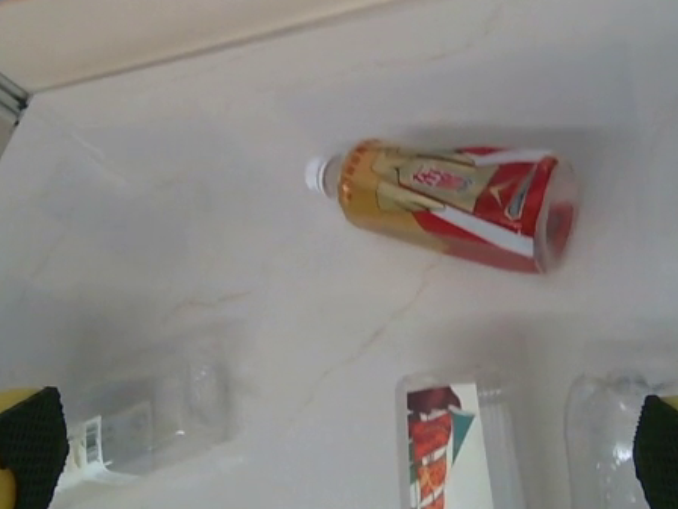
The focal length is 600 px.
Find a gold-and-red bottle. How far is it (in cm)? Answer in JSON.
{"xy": [494, 206], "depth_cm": 33.0}
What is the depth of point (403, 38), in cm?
52.5
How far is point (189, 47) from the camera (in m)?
0.694
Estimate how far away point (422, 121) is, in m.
0.468
